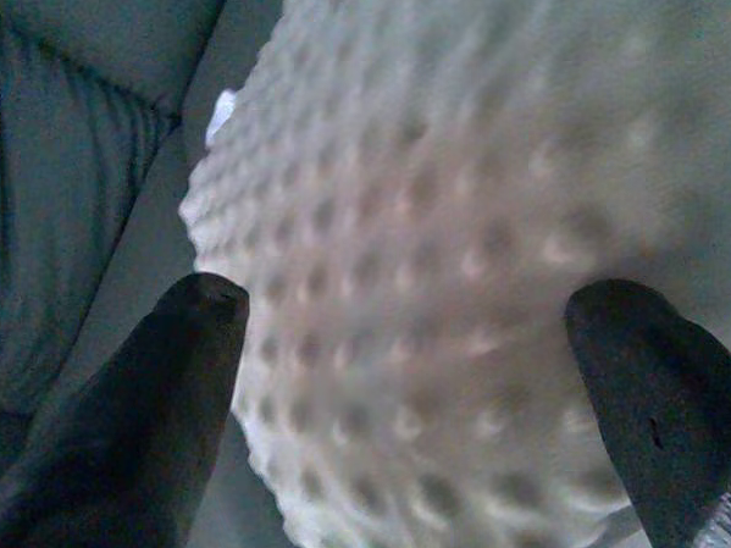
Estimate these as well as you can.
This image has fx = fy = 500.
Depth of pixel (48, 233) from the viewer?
0.589 m

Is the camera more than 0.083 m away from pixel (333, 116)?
Yes

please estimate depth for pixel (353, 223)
0.145 m

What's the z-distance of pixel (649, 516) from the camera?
0.074 m

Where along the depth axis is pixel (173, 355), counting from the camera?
0.070 m

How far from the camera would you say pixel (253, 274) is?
0.179 m

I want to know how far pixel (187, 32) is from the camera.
0.512 m

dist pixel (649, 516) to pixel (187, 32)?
0.567 m

